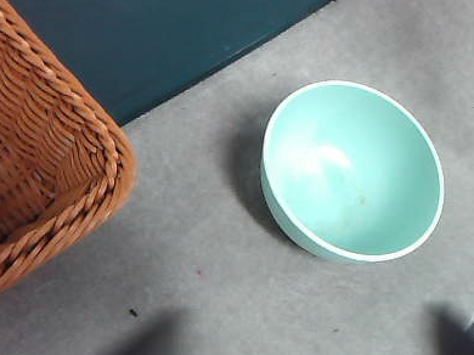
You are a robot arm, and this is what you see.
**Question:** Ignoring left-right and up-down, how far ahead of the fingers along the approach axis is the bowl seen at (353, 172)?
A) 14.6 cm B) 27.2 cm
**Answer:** B)

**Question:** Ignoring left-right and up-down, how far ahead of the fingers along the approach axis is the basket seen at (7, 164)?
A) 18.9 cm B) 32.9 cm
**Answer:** A)

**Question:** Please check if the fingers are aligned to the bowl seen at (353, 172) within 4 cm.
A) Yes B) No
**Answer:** B)

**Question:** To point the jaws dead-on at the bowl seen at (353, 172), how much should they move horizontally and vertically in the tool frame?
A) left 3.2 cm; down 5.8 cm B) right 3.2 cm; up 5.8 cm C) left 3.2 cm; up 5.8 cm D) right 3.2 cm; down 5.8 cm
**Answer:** D)

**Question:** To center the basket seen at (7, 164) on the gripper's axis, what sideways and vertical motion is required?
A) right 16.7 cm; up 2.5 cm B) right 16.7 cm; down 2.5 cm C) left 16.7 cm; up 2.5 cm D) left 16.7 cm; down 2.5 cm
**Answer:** D)

